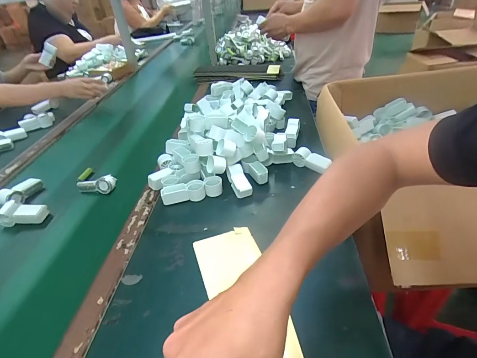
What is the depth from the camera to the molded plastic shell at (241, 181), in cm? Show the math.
Opposite edges: (231, 165), (246, 197)
True size across the line of sight ≈ 7.7 cm
Size in pixels = sqrt((246 - 231)^2 + (197 - 165)^2) = 35 px
Focal length ≈ 290 px
Depth = focal length * true size / size in pixels = 290 * 7.7 / 35 = 63.8 cm
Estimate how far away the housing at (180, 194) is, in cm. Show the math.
Opposite edges: (160, 196), (204, 189)
True size across the line of sight ≈ 9.8 cm
Size in pixels = sqrt((204 - 160)^2 + (196 - 189)^2) = 45 px
Depth = focal length * true size / size in pixels = 290 * 9.8 / 45 = 63.2 cm
